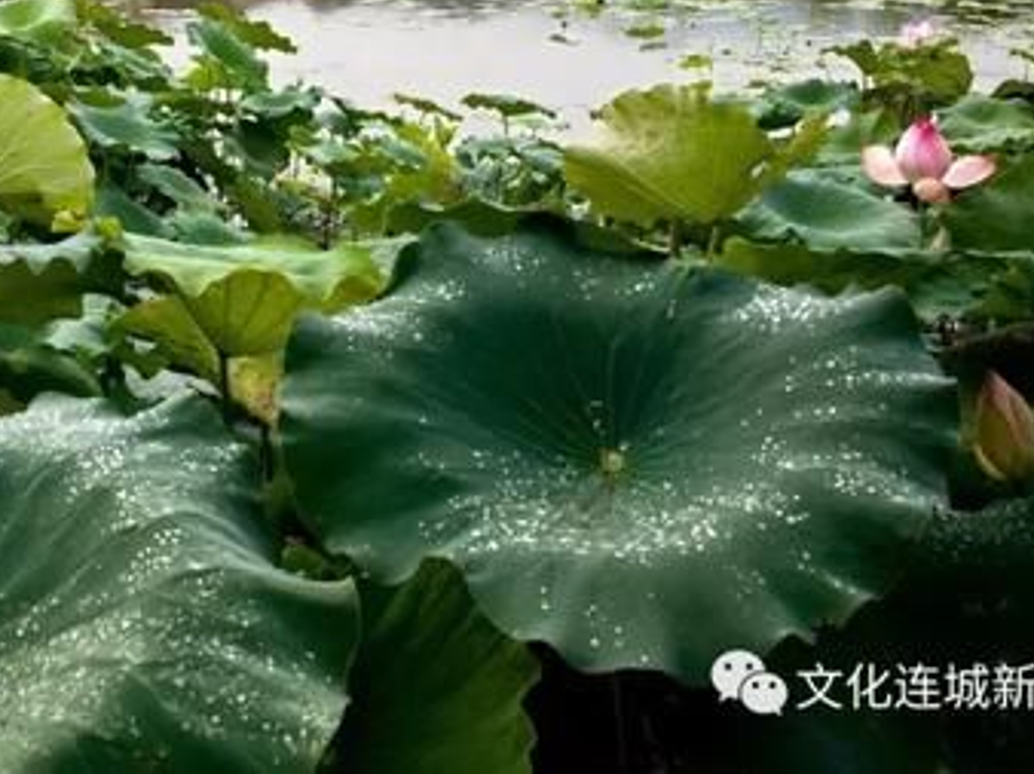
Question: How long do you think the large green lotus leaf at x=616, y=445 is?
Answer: 55 cm.

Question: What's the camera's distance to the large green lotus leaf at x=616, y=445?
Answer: 179 cm.

